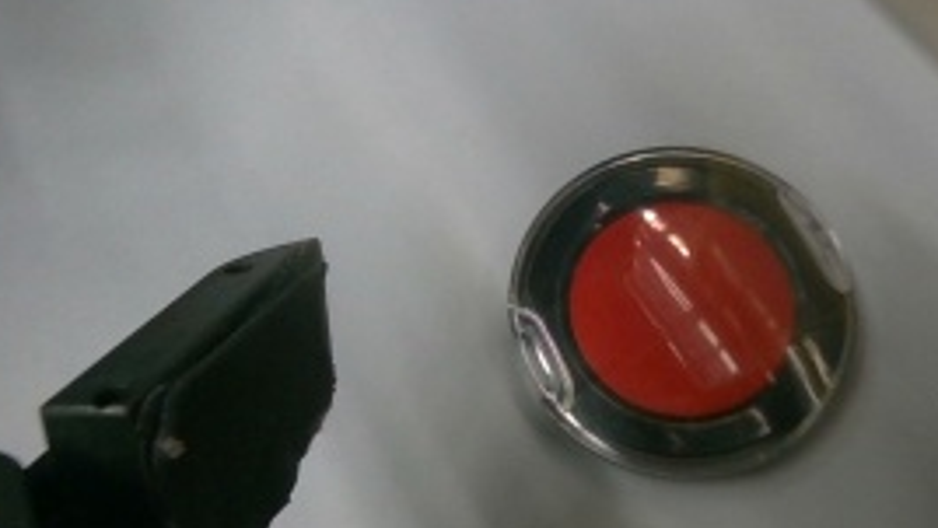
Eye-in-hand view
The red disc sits 14 cm from the camera.
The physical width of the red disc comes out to 4 cm.
